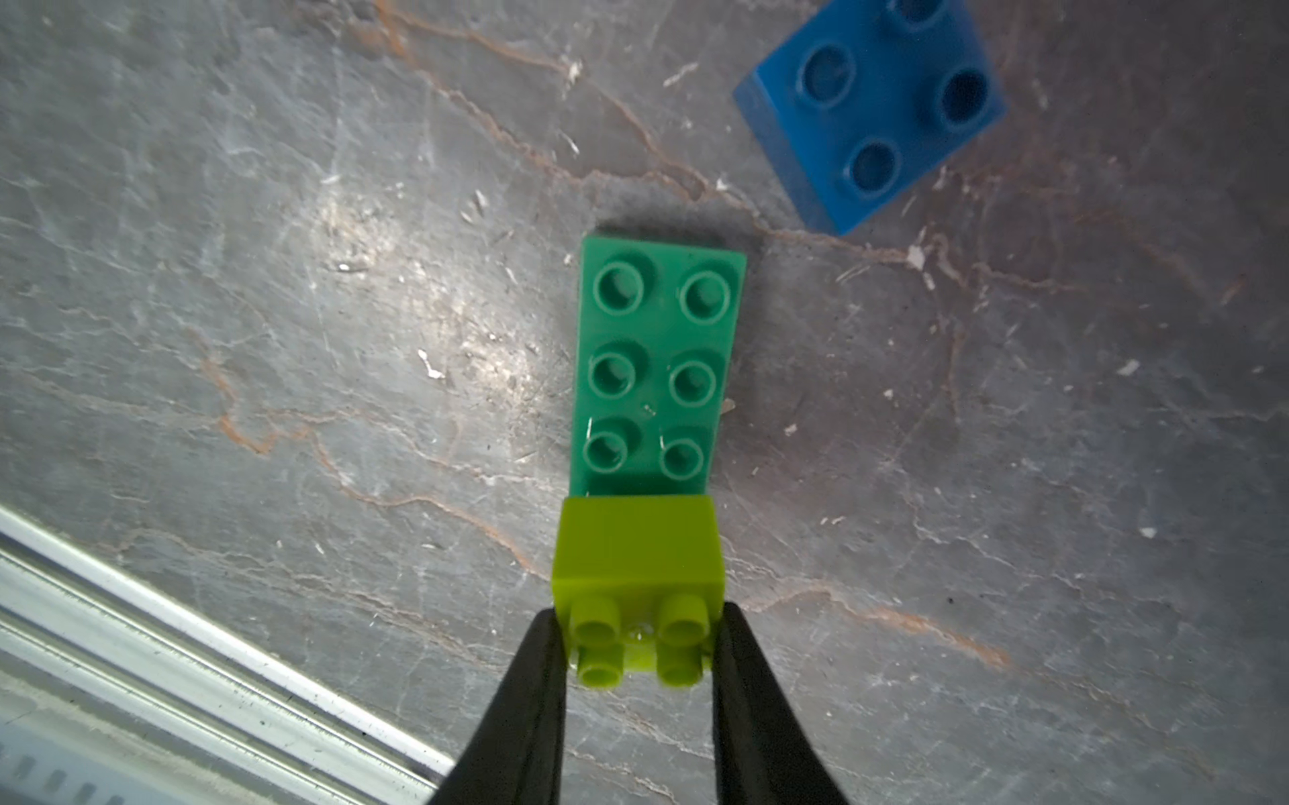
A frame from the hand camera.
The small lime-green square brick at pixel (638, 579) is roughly 3 cm across.
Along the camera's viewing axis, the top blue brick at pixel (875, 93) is 8 cm out.
